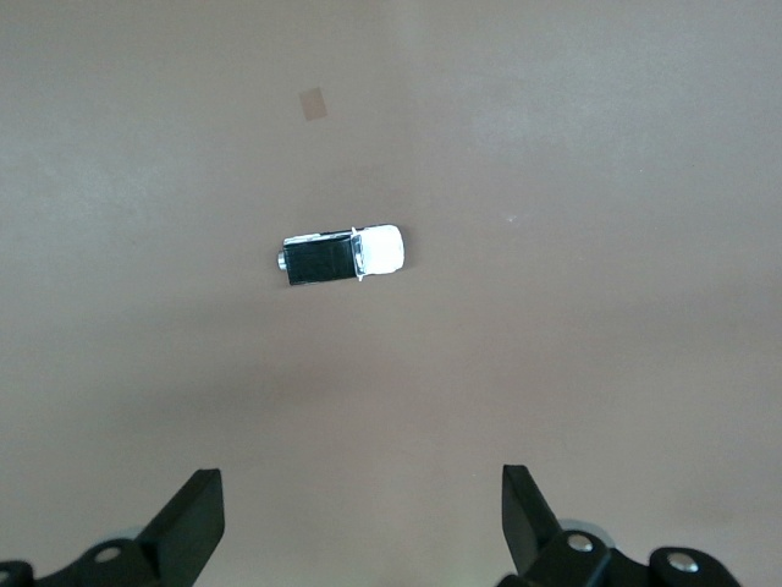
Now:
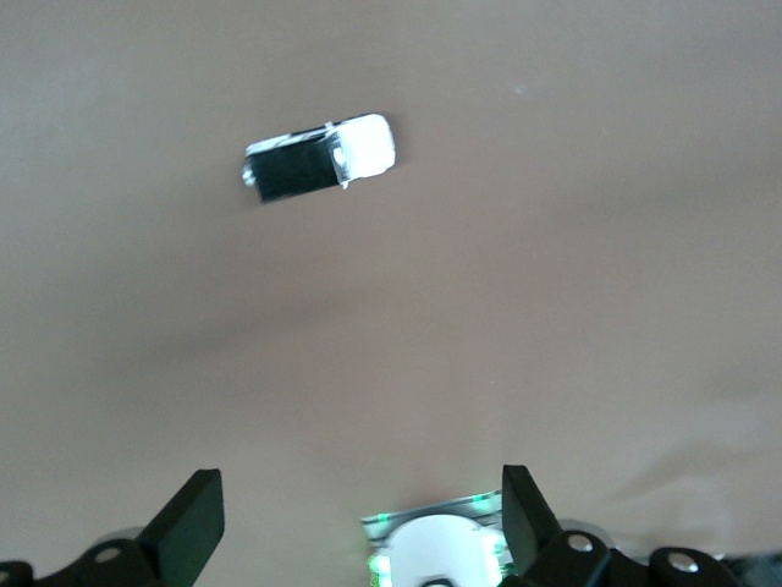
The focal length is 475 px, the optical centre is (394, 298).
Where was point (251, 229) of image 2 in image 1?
[275, 307]
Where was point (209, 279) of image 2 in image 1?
[231, 346]
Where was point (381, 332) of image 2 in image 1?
[376, 413]
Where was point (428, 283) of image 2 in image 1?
[422, 372]
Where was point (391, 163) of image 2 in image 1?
[400, 265]
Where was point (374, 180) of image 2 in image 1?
[385, 277]
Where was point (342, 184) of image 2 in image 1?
[358, 277]
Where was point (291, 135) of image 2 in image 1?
[321, 234]
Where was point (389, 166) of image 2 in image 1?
[398, 268]
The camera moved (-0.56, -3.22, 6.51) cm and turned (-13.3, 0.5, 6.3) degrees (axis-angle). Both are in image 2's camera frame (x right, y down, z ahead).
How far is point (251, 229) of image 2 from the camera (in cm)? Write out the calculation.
Match in image 1: (275, 307)
Lens distortion: small
Corrected for the turn = (275, 307) rotated by (13.3, -0.5, -6.3) degrees = (264, 209)
Disparity in y = 209 - 229 = -20 px
Pixels from centre = 209 - 298 = -89 px
Depth = (focal length · move down - pixels from centre · move ahead) / disparity = (475 · (-3.22) - (-89) · 6.51) / (-20) = (-1529.5 - (-579.39)) / (-20) = -950.11 / (-20) = 47.5 cm
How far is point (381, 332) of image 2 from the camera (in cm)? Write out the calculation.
Match in image 1: (376, 413)
Lens distortion: small
Corrected for the turn = (376, 413) rotated by (13.3, -0.5, -6.3) degrees = (379, 302)
Disparity in y = 302 - 332 = -30 px
Pixels from centre = 302 - 298 = 4 px
Depth = (focal length · move down - pixels from centre · move ahead) / disparity = (475 · (-3.22) - 4 · 6.51) / (-30) = (-1529.5 - 26.04) / (-30) = -1555.54 / (-30) = 51.9 cm
